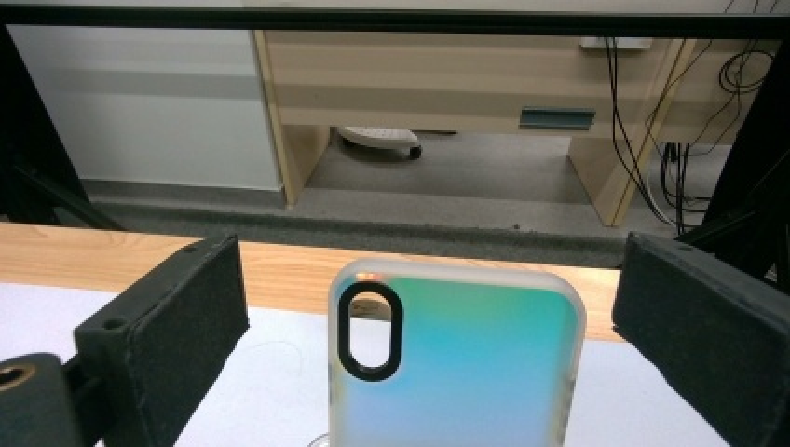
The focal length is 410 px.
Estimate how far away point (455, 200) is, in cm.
159.2
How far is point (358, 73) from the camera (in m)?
1.235
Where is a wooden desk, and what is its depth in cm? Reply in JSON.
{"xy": [448, 84], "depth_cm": 121.8}
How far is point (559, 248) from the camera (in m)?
1.352
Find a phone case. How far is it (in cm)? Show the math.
Location: (455, 364)
Edges: (328, 352), (580, 352)
Size in pixels = 580 - 328 = 252 px
True size ≈ 7.4 cm
Distance = focal length · true size / size in pixels = 410 · 7.4 / 252 = 12.0 cm
